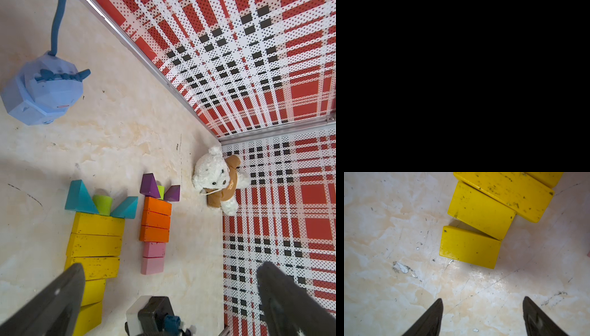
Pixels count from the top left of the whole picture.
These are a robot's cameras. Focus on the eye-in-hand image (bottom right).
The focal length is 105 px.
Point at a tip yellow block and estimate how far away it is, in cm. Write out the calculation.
Pixel: (470, 246)
Edges: (441, 239), (498, 253)
Apparent size = √((498 − 441)² + (253 − 239)²) = 59 px
Real size ≈ 6.0 cm
Depth = focal length × real size ÷ apparent size = 105 × 6.0 ÷ 59 = 10.7 cm
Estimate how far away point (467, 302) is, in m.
0.140
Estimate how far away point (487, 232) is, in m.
0.106
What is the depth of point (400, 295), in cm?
14.0
